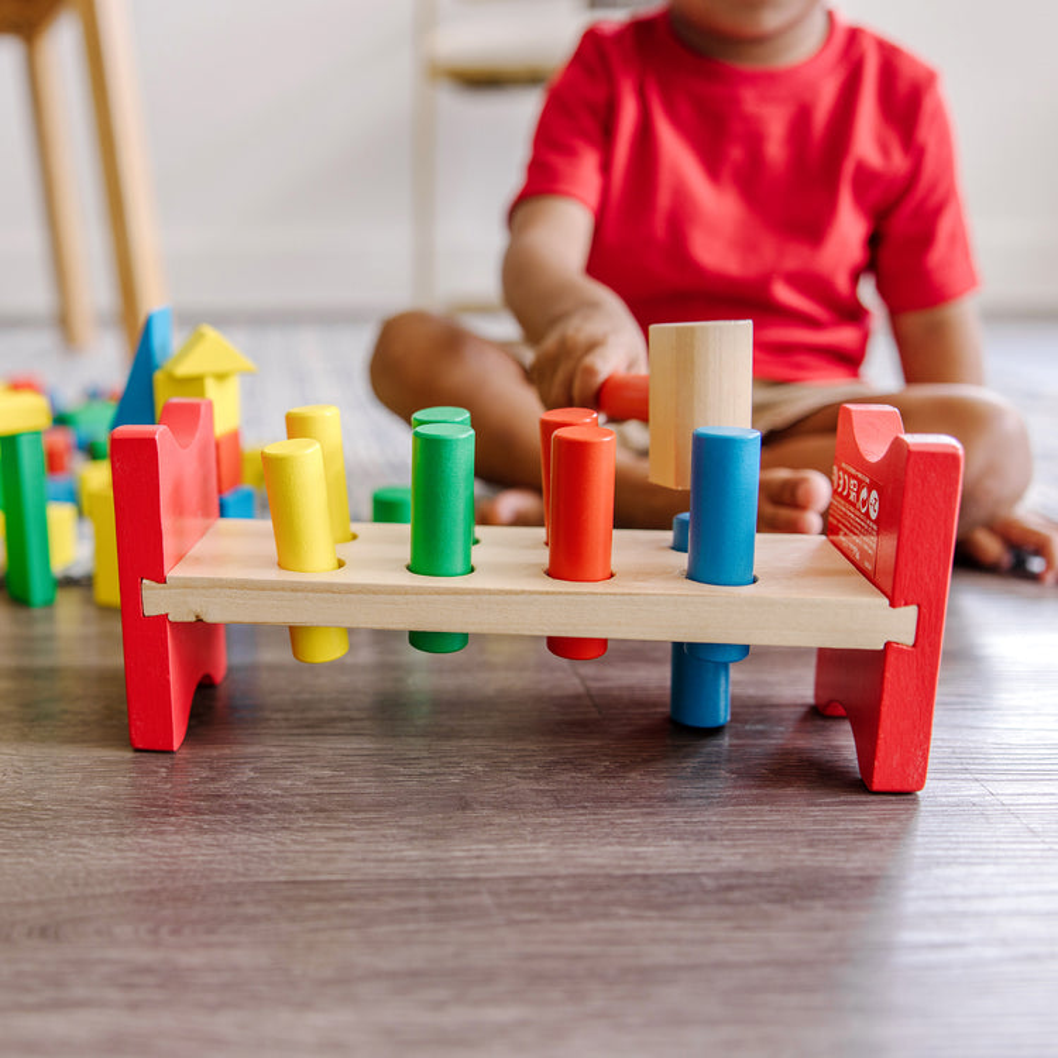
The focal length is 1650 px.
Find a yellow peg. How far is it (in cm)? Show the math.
Pixel: (303, 531)
Edges: (289, 440), (320, 660)
Apparent size = √((320 − 289)² + (660 − 440)²) = 222 px
Real size ≈ 6.8 cm
Distance = focal length × real size ÷ apparent size = 1650 × 6.8 ÷ 222 = 50.5 cm
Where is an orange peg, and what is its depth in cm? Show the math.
Pixel: (581, 517)
Edges: (576, 658), (584, 426)
Apparent size = √((584 − 576)² + (658 − 426)²) = 232 px
Real size ≈ 7.0 cm
Distance = focal length × real size ÷ apparent size = 1650 × 7.0 ÷ 232 = 49.8 cm
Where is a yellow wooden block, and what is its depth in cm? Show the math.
Pixel: (103, 542)
Edges: (100, 476), (107, 605)
Apparent size = √((107 − 100)² + (605 − 476)²) = 129 px
Real size ≈ 5.2 cm
Distance = focal length × real size ÷ apparent size = 1650 × 5.2 ÷ 129 = 66.5 cm
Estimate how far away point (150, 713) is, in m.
0.52
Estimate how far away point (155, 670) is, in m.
0.51
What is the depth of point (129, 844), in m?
0.47
